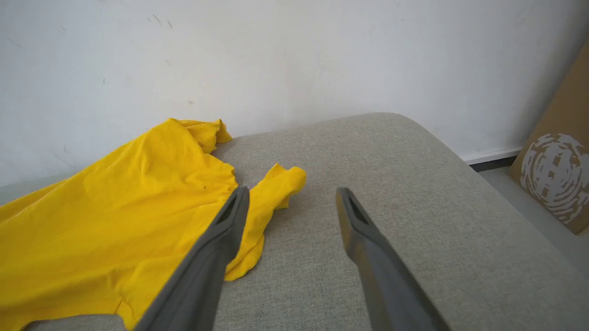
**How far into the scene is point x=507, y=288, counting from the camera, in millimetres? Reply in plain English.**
I'd estimate 183 mm.

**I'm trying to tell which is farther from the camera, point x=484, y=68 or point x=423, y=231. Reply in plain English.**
That would be point x=484, y=68.

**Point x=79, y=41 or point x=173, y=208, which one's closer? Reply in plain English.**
Looks like point x=173, y=208.

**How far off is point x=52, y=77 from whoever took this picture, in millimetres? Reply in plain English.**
Maybe 442 mm.

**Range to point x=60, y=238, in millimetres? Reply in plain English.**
Looks like 242 mm.

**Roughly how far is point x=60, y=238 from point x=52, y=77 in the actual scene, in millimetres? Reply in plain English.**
~402 mm

